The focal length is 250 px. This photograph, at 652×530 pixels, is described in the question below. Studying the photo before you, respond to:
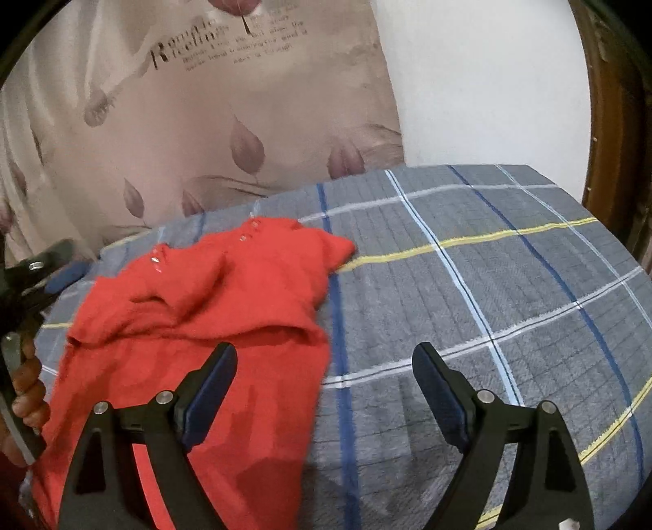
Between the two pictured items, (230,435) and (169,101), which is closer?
(230,435)

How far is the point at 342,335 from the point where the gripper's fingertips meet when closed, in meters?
0.05

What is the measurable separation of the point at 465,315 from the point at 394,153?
28.9 centimetres

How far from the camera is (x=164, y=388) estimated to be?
5.98 inches

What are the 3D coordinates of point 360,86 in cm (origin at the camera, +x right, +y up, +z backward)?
(5.0, 26.7, -27.8)

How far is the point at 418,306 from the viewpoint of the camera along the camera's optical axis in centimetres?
17.7

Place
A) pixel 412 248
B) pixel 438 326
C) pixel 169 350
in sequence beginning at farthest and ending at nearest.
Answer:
pixel 412 248 > pixel 169 350 > pixel 438 326

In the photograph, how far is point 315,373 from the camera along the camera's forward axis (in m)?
0.15

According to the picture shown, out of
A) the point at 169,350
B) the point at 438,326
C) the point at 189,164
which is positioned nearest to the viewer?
the point at 438,326

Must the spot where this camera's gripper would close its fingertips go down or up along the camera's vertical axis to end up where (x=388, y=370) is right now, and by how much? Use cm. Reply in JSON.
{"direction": "down", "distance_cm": 2.2}

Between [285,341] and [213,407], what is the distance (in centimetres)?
8.8

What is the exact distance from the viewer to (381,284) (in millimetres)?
203

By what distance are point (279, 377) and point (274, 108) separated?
33.4 centimetres

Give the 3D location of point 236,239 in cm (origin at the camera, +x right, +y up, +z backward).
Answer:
(-11.5, 4.8, -30.9)

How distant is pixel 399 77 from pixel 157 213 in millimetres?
495

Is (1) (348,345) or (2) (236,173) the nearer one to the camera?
(1) (348,345)

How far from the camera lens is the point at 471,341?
0.14 meters

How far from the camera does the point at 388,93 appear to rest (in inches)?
11.14

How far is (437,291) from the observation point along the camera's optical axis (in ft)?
0.60

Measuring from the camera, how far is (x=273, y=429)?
0.394 ft

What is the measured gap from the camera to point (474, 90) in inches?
10.32

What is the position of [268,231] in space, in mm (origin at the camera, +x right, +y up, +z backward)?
(-66, 53, -288)

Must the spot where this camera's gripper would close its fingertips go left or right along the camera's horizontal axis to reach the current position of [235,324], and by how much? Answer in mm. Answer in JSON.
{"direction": "left", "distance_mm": 66}

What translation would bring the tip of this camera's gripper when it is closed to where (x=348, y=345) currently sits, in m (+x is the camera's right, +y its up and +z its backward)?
(0.015, -0.011, -0.038)

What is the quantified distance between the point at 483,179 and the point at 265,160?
33.2 cm

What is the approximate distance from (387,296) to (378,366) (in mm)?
61

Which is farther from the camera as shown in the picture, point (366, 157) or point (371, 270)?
point (366, 157)
